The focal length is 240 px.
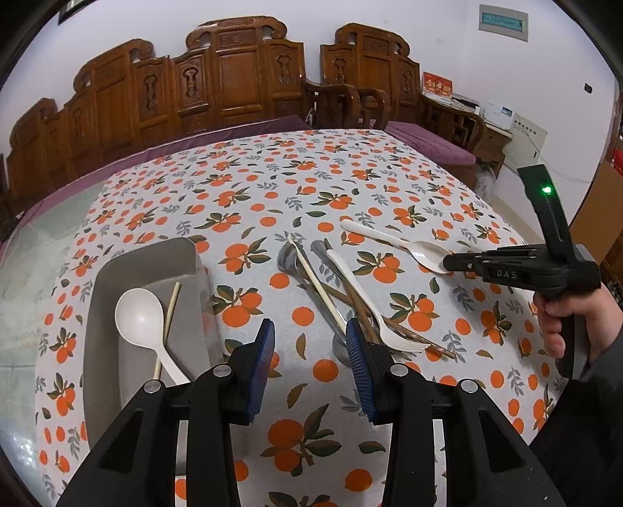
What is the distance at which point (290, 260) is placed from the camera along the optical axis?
273mm

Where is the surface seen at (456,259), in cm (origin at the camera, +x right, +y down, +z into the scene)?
(16.1, -0.7, 23.0)

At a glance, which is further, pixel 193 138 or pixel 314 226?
pixel 193 138

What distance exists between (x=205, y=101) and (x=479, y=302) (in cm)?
132.3

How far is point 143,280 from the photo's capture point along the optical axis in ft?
0.735

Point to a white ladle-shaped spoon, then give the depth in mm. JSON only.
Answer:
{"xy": [139, 315], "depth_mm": 187}

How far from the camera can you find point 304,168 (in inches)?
17.19

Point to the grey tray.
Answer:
(96, 311)

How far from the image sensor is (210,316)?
198 mm

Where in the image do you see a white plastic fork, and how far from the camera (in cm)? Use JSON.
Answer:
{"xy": [373, 307], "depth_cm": 22.0}

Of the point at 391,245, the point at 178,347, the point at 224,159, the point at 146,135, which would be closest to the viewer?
the point at 178,347

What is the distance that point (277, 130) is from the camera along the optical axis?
95.6cm

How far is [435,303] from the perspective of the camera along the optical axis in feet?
0.787

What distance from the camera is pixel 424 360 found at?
0.195 metres

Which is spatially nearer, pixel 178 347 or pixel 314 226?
pixel 178 347

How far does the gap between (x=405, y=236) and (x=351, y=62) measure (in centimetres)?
133.2

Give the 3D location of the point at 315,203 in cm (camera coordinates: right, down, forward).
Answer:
(0.7, -9.4, 35.5)

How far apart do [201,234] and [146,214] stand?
14.3cm

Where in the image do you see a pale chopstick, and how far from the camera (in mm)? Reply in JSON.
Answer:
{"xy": [316, 281], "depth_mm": 243}

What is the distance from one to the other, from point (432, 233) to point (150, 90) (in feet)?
4.495

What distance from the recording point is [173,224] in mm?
314
